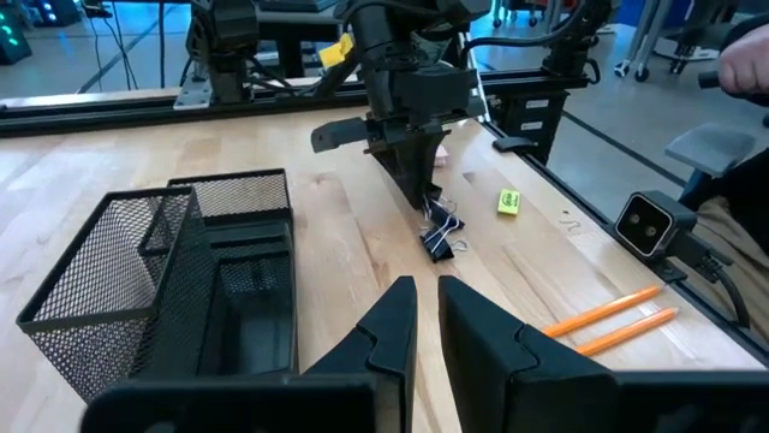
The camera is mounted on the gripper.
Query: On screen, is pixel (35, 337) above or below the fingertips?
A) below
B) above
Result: A)
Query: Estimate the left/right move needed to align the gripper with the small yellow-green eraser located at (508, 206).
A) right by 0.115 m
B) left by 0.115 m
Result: A)
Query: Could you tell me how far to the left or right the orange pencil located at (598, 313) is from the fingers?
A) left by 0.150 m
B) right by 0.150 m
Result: B)
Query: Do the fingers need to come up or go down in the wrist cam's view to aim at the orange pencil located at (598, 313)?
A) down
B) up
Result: A)
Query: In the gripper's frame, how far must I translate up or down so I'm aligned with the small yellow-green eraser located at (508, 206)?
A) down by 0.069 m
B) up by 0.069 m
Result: A)
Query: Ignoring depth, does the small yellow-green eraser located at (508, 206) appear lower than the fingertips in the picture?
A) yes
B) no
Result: B)
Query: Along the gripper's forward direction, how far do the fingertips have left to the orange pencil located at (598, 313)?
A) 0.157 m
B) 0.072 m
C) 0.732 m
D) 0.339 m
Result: A)
